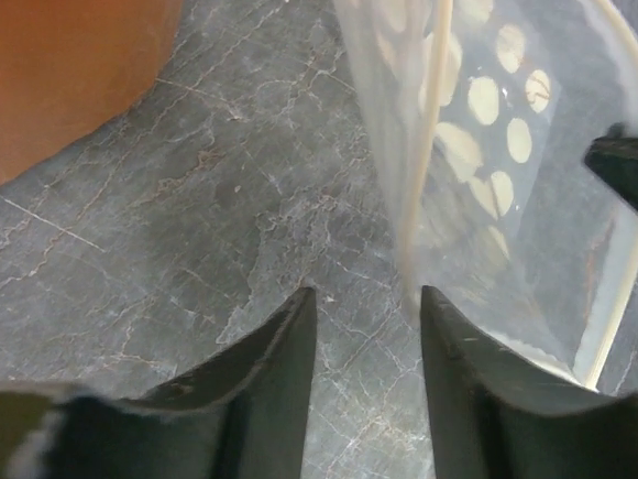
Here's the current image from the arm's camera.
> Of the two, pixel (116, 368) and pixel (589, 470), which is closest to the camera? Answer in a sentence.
Out of pixel (116, 368) and pixel (589, 470), closest to the camera is pixel (589, 470).
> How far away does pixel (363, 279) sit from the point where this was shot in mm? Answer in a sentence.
Pixel (363, 279) lies at roughly 266mm from the camera.
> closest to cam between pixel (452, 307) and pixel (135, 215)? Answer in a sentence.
When pixel (452, 307) and pixel (135, 215) are compared by distance to the camera, the closer is pixel (452, 307).
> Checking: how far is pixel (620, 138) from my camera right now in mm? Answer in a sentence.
From the lens, pixel (620, 138) is about 137mm away.
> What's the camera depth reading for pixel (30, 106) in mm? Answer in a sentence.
From where the picture was taken, pixel (30, 106) is about 145mm away.
